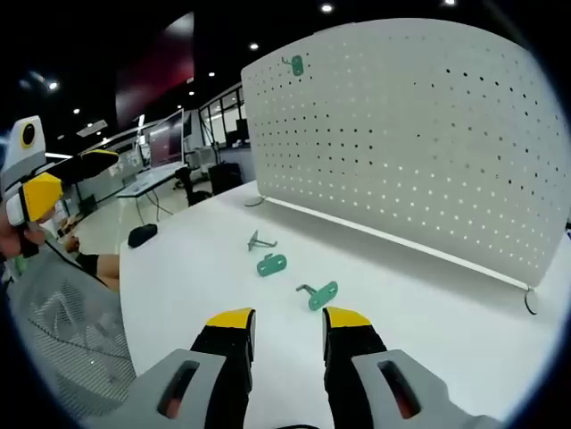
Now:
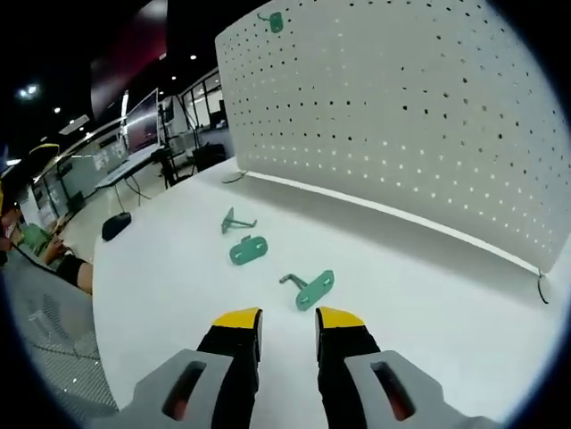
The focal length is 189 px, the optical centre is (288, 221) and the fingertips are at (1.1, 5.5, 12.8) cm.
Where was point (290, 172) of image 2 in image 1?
[305, 200]
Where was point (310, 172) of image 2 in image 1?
[323, 202]
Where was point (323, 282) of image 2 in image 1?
[329, 290]
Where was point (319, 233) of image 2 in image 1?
[329, 254]
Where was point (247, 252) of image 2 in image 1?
[270, 266]
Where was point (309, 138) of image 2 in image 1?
[322, 173]
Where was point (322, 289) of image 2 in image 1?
[328, 296]
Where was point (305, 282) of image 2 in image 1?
[315, 290]
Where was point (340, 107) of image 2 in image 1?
[350, 148]
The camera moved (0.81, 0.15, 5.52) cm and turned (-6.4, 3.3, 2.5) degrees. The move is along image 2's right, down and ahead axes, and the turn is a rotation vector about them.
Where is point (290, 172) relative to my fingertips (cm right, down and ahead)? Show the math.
Match in image 1: (305, 200)
Lens distortion: small
With the camera's turn undone = (305, 200) rotated by (6.4, -3.3, -2.5) degrees = (293, 178)
Shift in y = 178 - 172 = 6 px, too small to triangulate
Estimated depth ~ 34.5 cm
Right of the camera ~ 0.3 cm
Down from the camera ~ -9.1 cm
From the fingertips = (right, down, depth) - fingertips = (0.3, -9.1, 34.5) - (1.1, 5.5, 12.8) = (-0.8, -14.6, 21.7) cm
Between the fingers? no
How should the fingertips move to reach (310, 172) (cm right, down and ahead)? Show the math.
Match in image 1: (323, 202)
Lens distortion: small
With the camera's turn undone = (323, 202) rotated by (6.4, -3.3, -2.5) degrees = (311, 179)
Shift in y = 179 - 172 = 7 px, too small to triangulate
Estimated depth ~ 31.5 cm
Right of the camera = (x - centre x) * depth / focal length = (310 - 288) * 31.5 / 189 = 3.7 cm
Down from the camera = (y - centre y) * depth / focal length = (172 - 221) * 31.5 / 189 = -8.2 cm
From the fingertips = (right, down, depth) - fingertips = (3.7, -8.2, 31.5) - (1.1, 5.5, 12.8) = (2.6, -13.7, 18.7) cm
Between the fingers? no
